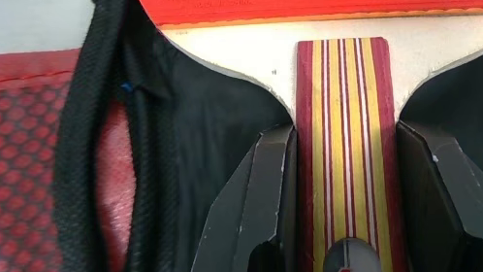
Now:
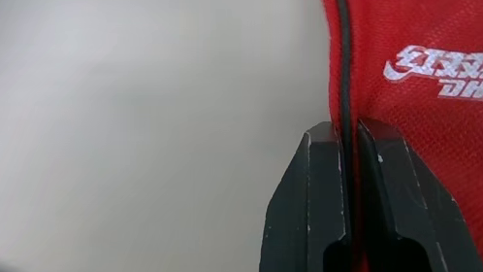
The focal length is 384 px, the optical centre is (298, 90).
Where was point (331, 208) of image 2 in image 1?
on the gripper
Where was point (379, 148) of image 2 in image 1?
on the gripper
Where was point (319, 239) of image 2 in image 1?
on the gripper
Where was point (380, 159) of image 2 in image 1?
on the gripper
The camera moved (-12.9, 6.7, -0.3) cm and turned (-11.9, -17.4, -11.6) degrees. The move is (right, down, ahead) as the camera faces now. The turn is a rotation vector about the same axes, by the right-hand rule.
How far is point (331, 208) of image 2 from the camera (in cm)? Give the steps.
Same point in image 1: it moves with the camera, so can't triangulate
Depth by eye: about 6.6 cm
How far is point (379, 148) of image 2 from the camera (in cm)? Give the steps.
Same point in image 1: it moves with the camera, so can't triangulate
Depth by eye: about 7.7 cm
